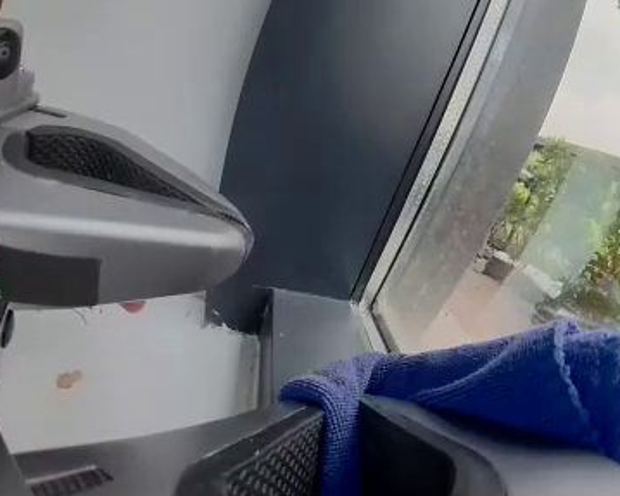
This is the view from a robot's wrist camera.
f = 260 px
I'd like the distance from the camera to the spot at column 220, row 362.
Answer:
0.194 meters
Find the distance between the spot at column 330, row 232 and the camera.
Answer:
0.185 meters
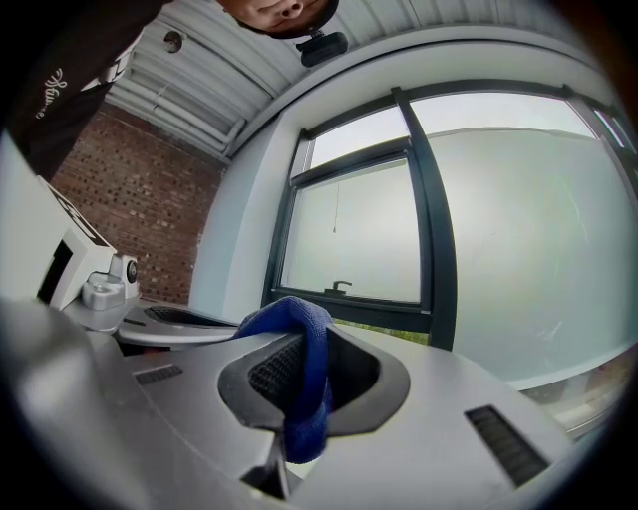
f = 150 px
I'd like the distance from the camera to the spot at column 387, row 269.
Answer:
0.666 meters
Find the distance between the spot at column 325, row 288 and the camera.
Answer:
0.810 meters
